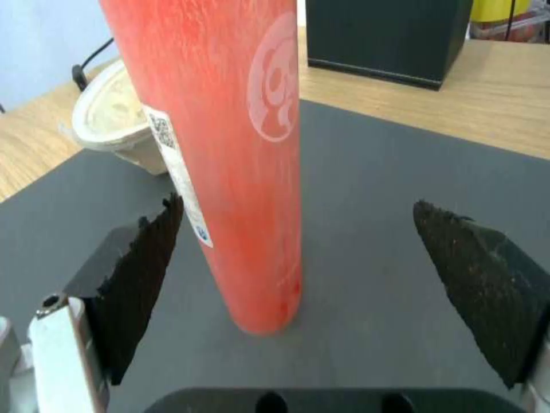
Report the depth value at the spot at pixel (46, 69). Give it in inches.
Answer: 33.4 in
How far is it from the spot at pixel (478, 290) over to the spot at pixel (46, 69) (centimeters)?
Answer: 113.2 cm
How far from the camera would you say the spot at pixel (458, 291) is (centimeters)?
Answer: 9.6 cm
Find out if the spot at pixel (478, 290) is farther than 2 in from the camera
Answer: yes
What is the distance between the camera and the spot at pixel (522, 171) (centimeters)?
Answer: 24.3 cm
